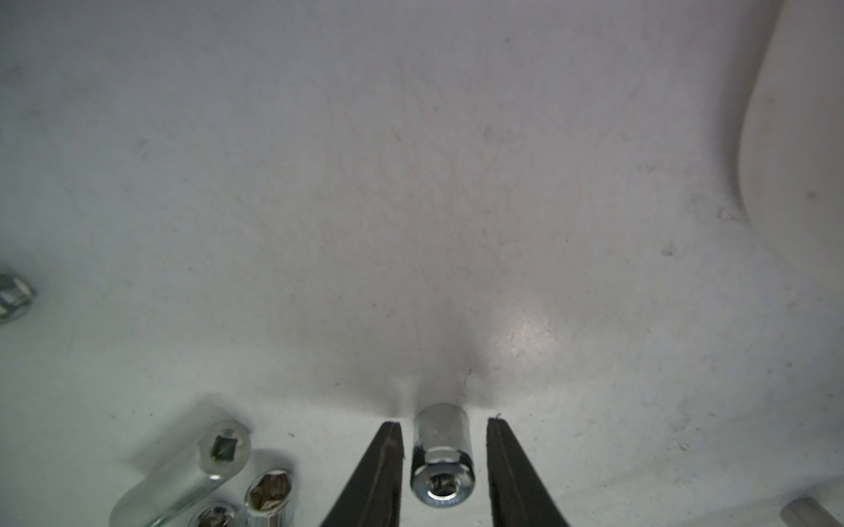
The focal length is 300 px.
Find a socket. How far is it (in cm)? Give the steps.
Location: (441, 456)
Opposite edges: (413, 455), (471, 455)
Size in pixels = 471 - 413 = 58 px
Actual size: about 1.8 cm
Depth = focal length * actual size / size in pixels = 300 * 1.8 / 58 = 9.3 cm
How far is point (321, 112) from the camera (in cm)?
6.9
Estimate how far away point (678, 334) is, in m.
0.094
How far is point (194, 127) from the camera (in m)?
0.069
